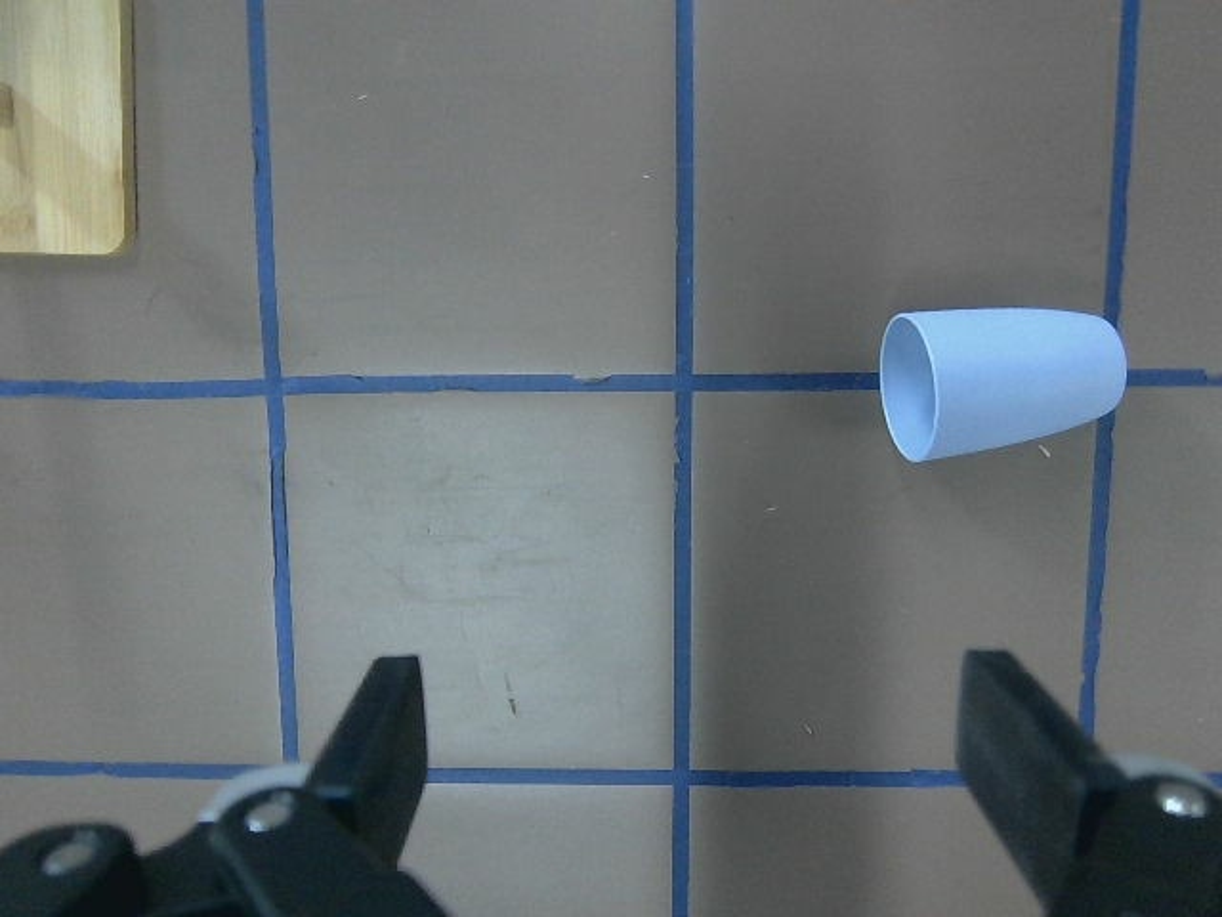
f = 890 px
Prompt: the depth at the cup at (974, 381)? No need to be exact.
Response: approx. 43 cm

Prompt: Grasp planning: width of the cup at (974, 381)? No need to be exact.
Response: approx. 7 cm

